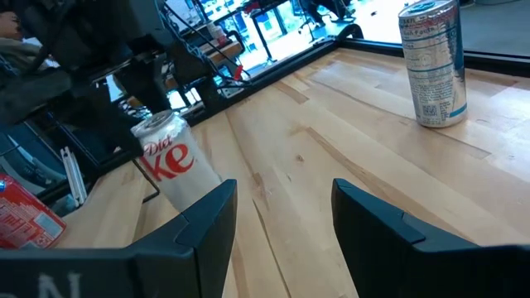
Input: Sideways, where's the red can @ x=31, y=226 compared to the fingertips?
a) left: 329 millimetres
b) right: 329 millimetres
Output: a)
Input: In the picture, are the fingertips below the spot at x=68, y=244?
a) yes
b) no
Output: b)
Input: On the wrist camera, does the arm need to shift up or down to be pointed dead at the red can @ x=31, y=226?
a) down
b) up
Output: a)
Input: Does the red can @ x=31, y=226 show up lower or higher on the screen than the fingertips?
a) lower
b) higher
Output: a)
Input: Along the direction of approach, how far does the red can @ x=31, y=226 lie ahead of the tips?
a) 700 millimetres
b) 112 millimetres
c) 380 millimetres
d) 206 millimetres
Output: d)
